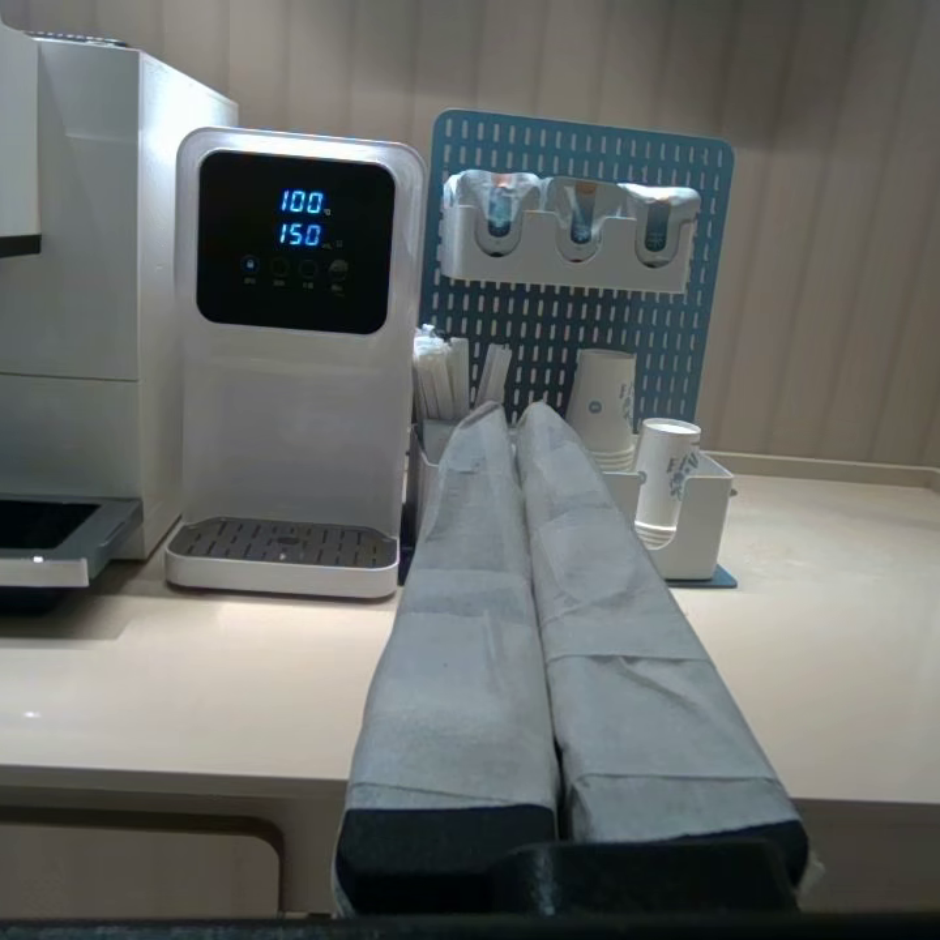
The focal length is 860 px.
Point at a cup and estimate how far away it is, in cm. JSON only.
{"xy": [603, 380], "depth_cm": 79.5}
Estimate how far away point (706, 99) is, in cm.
103.1
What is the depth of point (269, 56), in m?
0.988
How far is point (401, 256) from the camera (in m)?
0.644
